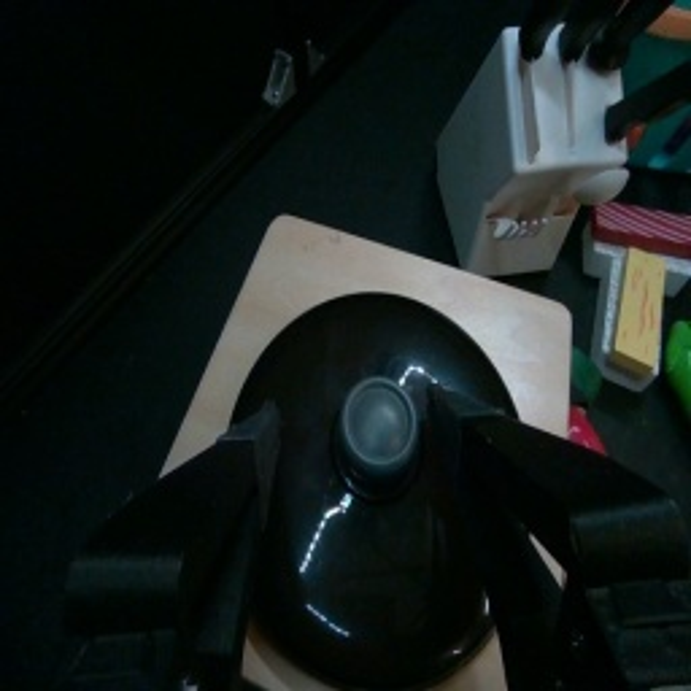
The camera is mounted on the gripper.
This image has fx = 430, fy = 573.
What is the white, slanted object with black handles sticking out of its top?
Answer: It is a knife block holding several knives.
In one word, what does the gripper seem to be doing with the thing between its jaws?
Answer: Grasping
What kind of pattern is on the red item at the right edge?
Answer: It has thin, pale diagonal stripes.
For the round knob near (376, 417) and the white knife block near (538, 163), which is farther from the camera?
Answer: white knife block
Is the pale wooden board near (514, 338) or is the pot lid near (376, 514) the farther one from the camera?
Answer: pale wooden board
